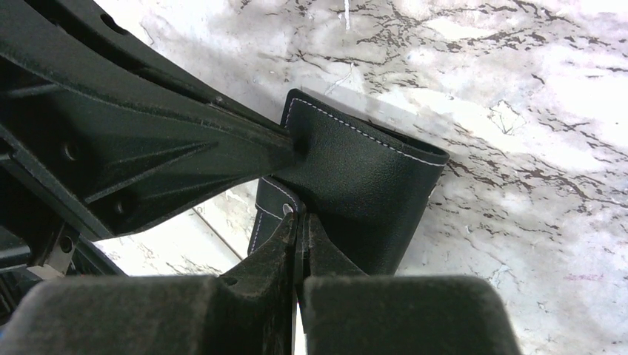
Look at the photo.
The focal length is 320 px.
### depth of point x=296, y=252
Use a full sentence.
Measured from the camera, point x=296, y=252 is 0.098 m away.

### depth of point x=70, y=268
Use a full sentence.
Measured from the camera, point x=70, y=268 is 0.385 m away.

### depth of point x=118, y=214
Use a full sentence.
Measured from the camera, point x=118, y=214 is 0.127 m away.

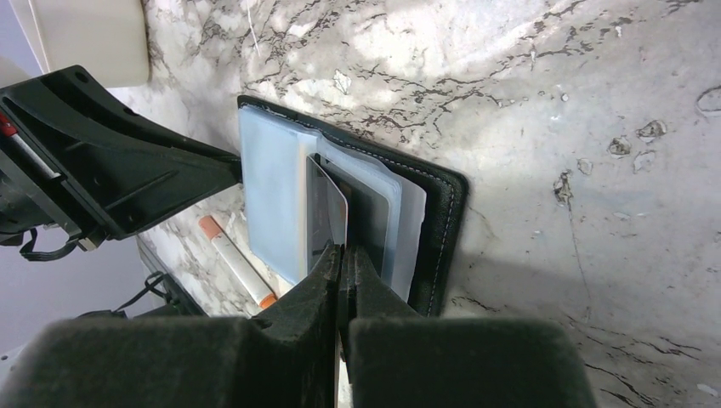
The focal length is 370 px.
### depth of point x=281, y=289
Use a full sentence.
Measured from the camera, point x=281, y=289 is 0.264 m away.

### depth of point x=189, y=42
Use a full sentence.
Measured from the camera, point x=189, y=42 is 0.272 m away.

### depth of point x=586, y=284
Use a full sentence.
Measured from the camera, point x=586, y=284 is 0.104 m away.

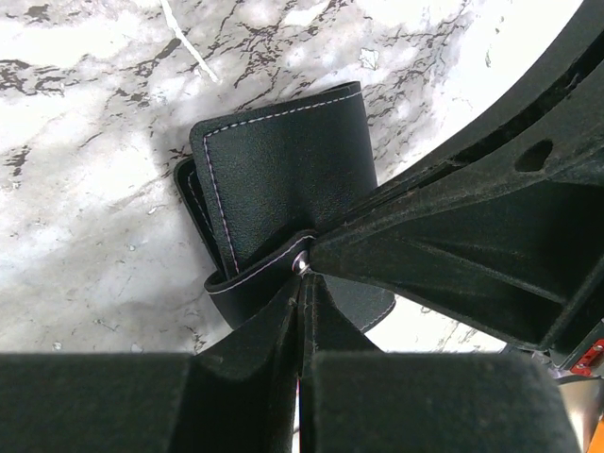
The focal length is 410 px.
### depth of point x=41, y=242
Use a full sentence.
Measured from the camera, point x=41, y=242 is 0.113 m away.

### depth of point x=149, y=49
Use a full sentence.
Measured from the camera, point x=149, y=49 is 0.119 m away.

### depth of point x=484, y=192
Use a full sentence.
Measured from the camera, point x=484, y=192 is 0.099 m away.

